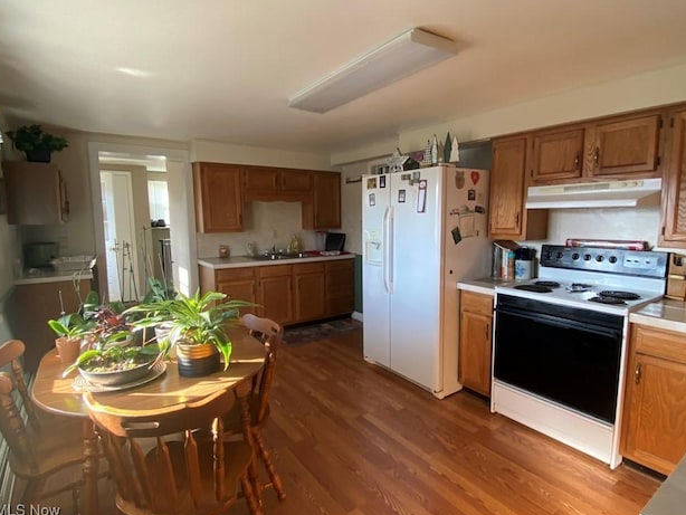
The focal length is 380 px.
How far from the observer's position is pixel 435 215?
9.00ft

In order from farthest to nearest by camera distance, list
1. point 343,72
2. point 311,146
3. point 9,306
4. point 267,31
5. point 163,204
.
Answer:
point 163,204 → point 311,146 → point 9,306 → point 343,72 → point 267,31

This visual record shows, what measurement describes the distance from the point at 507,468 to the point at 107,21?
9.62ft

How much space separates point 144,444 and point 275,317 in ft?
7.32

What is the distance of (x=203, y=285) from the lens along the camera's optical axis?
14.5ft

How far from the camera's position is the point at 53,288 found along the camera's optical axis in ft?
9.93

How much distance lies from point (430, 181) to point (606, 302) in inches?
52.7

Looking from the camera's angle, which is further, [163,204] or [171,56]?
[163,204]

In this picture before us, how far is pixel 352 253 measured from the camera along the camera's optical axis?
5092 millimetres

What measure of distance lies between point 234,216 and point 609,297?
3.70 meters

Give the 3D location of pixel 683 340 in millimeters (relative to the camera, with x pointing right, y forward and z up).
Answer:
(1671, 1819, -406)

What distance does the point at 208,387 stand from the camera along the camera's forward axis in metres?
1.52

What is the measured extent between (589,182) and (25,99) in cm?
386

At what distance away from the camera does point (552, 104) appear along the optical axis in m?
2.48

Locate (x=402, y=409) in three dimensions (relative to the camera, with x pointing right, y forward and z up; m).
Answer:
(0.44, 2.74, -1.11)

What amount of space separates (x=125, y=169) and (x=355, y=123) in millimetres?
4213

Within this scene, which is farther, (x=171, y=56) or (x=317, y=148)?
(x=317, y=148)

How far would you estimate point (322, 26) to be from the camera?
1.62 meters

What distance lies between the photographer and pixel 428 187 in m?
2.78

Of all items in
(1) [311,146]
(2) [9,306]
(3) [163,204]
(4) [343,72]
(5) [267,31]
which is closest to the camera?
(5) [267,31]

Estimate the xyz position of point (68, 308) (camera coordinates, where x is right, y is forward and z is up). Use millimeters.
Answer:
(-2209, 3065, -414)

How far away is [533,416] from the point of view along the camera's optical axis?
2.44 m

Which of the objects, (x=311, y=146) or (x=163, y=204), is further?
(x=163, y=204)
